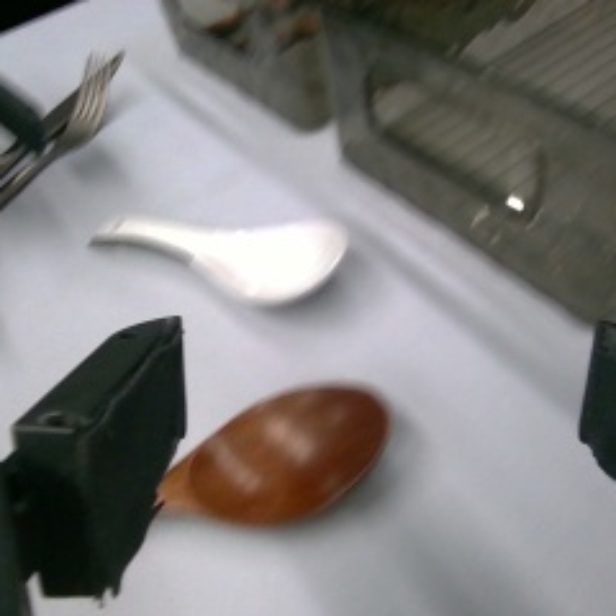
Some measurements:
longest extent of the wooden spoon at pixel 293,453:
0.07 m
closest to lens, the white spoon at pixel 270,263 or the wooden spoon at pixel 293,453:
The wooden spoon
the wooden spoon at pixel 293,453 width, estimated:
0.04 m
